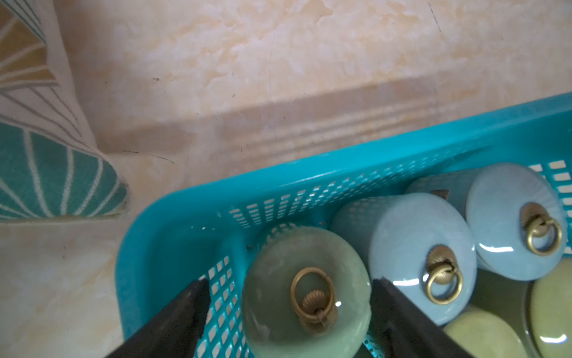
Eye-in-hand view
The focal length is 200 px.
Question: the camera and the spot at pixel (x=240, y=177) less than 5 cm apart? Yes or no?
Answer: no

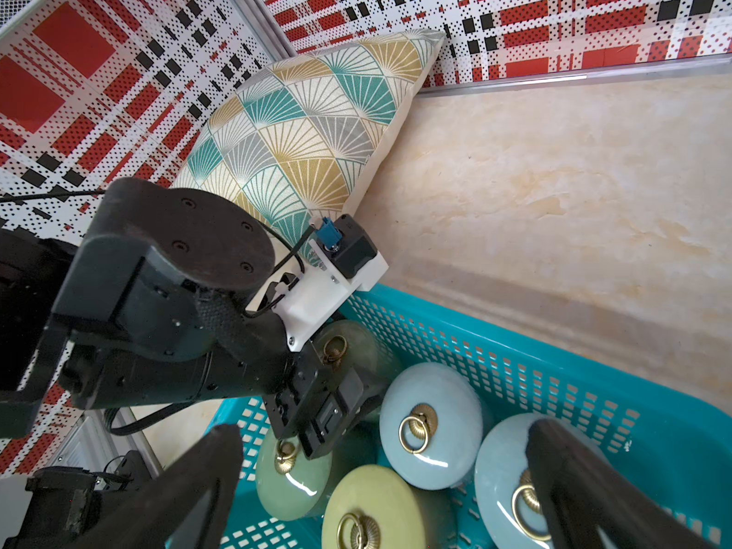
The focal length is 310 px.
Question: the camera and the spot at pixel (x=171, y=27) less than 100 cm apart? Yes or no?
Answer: yes

